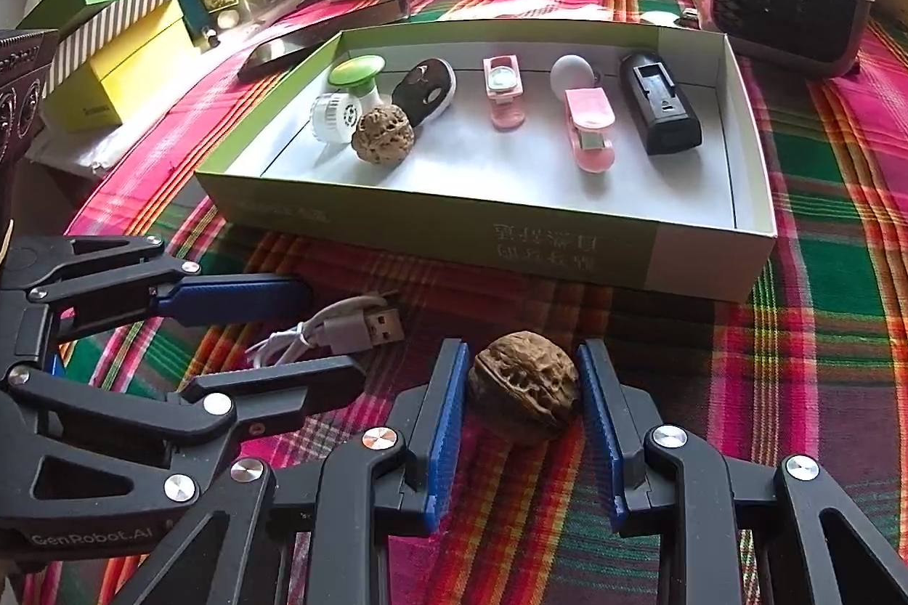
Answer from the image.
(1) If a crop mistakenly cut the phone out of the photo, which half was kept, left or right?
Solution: right
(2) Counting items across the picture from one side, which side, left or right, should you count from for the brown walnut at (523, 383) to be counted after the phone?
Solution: left
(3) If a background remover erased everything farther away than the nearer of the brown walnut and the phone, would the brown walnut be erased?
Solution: no
